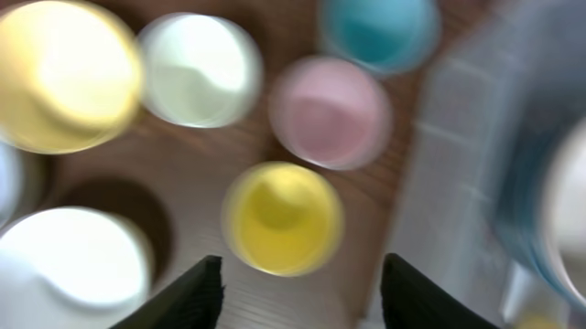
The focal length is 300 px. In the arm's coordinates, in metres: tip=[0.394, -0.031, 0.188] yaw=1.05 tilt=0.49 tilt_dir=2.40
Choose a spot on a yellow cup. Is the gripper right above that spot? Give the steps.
Yellow cup: pixel (284, 220)
Where the gripper would land: (272, 210)
Gap right in the image ~ 0.010 m
Gap up in the image ~ -0.009 m
Image right, in the arm's axes = (cos(yaw), sin(yaw)) = (cos(1.05), sin(1.05)) = (0.498, 0.867)
Image up, in the arm's axes = (-sin(yaw), cos(yaw)) = (-0.867, 0.498)
Move = gap right * image right + gap up * image up = 0.010 * (0.498, 0.867) + (-0.009) * (-0.867, 0.498) = (0.013, 0.004) m
New position = tip + move = (0.394, -0.031) + (0.013, 0.004) = (0.407, -0.027) m
Distance to move = sqrt(0.013**2 + 0.004**2) = 0.014 m
Lined up (within 0.02 m)? 0.014 < 0.02, so yes
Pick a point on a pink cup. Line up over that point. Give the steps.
Pink cup: pixel (330, 106)
Where the gripper would land: (272, 210)
Gap right in the image ~ 0.042 m
Gap up in the image ~ 0.082 m
Image right, in the arm's axes = (cos(yaw), sin(yaw)) = (cos(1.05), sin(1.05)) = (0.498, 0.867)
Image up, in the arm's axes = (-sin(yaw), cos(yaw)) = (-0.867, 0.498)
Move = gap right * image right + gap up * image up = 0.042 * (0.498, 0.867) + 0.082 * (-0.867, 0.498) = (-0.050, 0.077) m
New position = tip + move = (0.394, -0.031) + (-0.050, 0.077) = (0.344, 0.046) m
Distance to move = sqrt((-0.050)**2 + 0.077**2) = 0.092 m
Lined up before the move (within 0.02 m)? 0.092 >= 0.02, so no
